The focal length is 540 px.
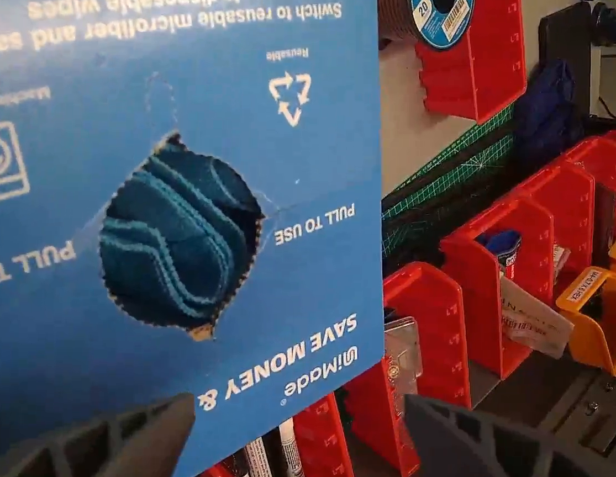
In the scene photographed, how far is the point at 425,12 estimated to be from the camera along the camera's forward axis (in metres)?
0.438

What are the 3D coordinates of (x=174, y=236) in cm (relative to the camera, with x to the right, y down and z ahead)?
(-3.9, -0.1, 15.7)

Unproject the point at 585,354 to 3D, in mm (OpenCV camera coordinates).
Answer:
(294, 122, 549)

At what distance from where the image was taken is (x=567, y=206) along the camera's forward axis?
60.4 cm

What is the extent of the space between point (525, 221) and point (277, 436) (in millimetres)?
333

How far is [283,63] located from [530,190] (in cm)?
47.0

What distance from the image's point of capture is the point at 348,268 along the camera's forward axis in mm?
204

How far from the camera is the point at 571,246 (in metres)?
0.616

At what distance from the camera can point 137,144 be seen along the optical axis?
14.5 cm

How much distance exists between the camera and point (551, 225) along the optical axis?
52.9 cm

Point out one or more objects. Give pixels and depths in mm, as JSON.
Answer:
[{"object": "shop towel", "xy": [181, 234], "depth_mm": 159}]

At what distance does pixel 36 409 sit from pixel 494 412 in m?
0.503

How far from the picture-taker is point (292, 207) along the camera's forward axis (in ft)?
0.597

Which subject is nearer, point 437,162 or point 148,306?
point 148,306

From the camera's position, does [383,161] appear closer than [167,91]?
No

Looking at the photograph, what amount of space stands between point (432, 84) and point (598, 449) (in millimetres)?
399

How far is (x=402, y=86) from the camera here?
56.4cm

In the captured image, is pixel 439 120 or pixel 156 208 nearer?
pixel 156 208
